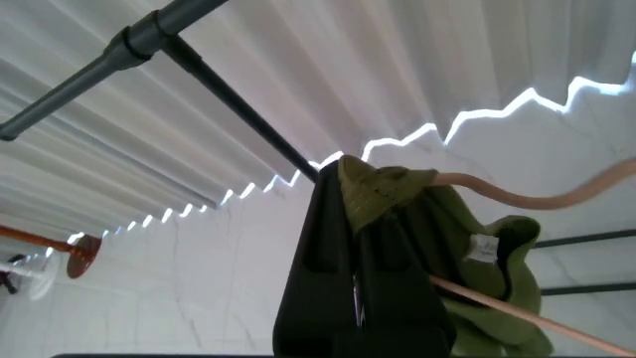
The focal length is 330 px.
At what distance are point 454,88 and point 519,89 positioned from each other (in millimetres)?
245

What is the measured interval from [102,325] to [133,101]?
154.9 centimetres

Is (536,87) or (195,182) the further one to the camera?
(195,182)

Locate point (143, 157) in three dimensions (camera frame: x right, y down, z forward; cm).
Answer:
(-84.0, -11.0, 159.6)

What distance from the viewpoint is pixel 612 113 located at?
1.108 metres

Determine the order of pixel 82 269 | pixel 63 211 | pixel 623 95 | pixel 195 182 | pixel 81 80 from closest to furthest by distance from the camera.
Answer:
pixel 81 80 → pixel 623 95 → pixel 195 182 → pixel 63 211 → pixel 82 269

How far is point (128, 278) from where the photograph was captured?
2093 mm

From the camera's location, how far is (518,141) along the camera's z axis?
1231 mm

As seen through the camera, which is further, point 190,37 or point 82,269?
point 82,269

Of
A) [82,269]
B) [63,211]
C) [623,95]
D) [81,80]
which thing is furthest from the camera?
[82,269]

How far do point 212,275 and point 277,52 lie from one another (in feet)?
3.989

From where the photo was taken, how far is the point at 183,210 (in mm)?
2092

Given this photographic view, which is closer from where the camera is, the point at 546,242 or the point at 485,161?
the point at 546,242

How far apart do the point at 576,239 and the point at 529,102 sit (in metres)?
0.564

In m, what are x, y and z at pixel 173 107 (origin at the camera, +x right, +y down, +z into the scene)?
(-0.562, -0.289, 1.296)

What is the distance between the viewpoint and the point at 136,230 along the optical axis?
232.4 cm

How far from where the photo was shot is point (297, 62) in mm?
1115

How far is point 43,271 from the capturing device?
8.456ft

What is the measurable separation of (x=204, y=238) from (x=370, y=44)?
55.78 inches

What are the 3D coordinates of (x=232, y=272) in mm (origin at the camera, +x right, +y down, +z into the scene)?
(-419, 480, 1663)

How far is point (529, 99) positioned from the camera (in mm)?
1268

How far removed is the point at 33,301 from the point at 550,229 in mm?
3445

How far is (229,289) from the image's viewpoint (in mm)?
1626
